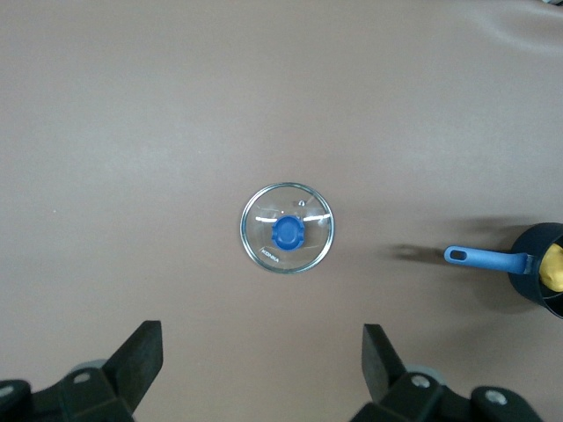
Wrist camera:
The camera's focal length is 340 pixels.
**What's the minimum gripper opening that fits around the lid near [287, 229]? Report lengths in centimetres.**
17.3 centimetres.

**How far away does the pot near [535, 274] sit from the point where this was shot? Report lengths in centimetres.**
57.6 centimetres.

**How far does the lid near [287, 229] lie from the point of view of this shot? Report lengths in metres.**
0.583 metres.

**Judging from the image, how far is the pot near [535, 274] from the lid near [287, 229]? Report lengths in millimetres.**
430 millimetres.

